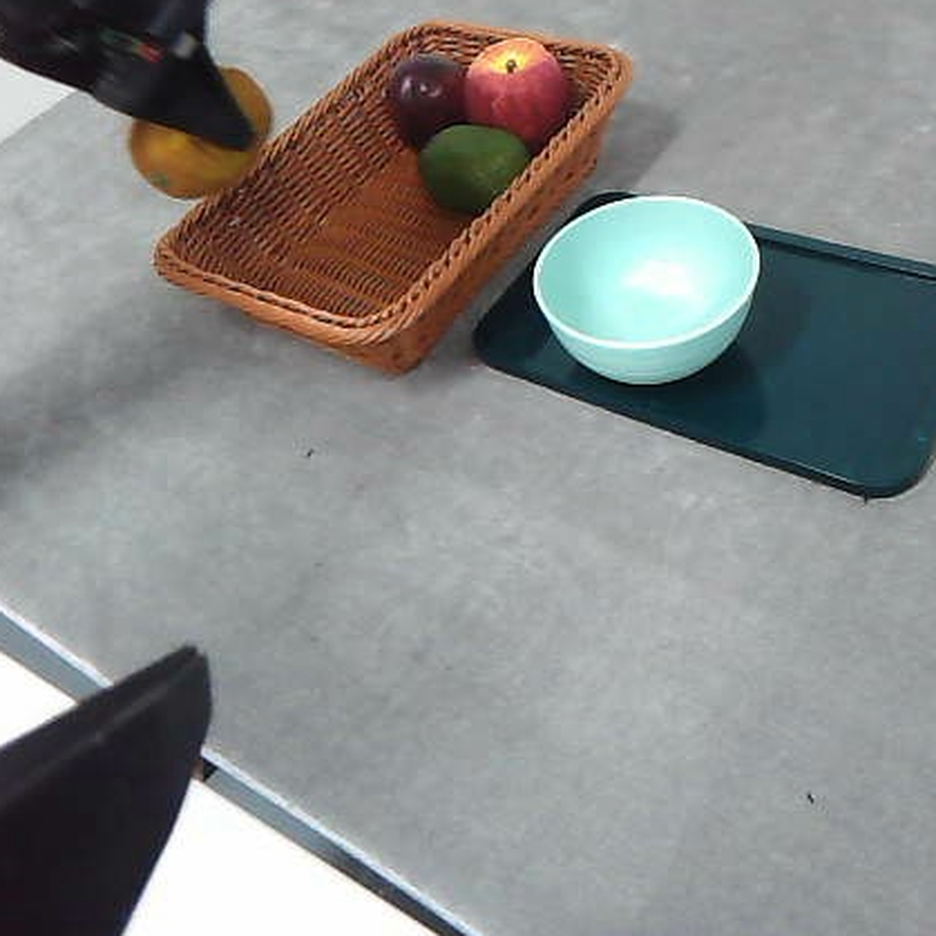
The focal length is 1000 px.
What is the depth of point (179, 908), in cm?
41.5
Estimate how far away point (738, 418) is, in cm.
53.0
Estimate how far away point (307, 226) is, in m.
0.678
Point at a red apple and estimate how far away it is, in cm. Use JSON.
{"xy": [519, 86], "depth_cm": 64.1}
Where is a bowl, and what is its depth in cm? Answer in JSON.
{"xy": [642, 287], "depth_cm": 58.5}
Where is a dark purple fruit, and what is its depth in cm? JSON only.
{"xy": [430, 81], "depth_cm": 67.1}
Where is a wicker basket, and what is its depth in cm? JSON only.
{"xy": [329, 242], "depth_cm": 67.2}
